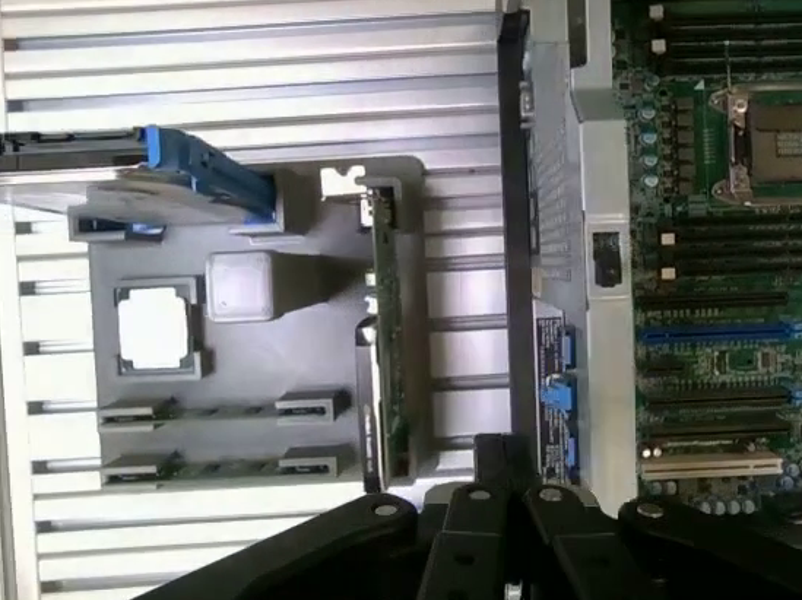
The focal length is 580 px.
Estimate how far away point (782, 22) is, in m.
0.352
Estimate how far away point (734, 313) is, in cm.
35.7
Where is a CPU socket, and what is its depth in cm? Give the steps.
Location: (796, 130)
Edges: (788, 82), (788, 203)
Apparent span = 203 - 82 = 121 px
Real span: about 7.6 cm
Distance = focal length * real span / apparent span = 580 * 7.6 / 121 = 36.4 cm
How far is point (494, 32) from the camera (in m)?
0.375
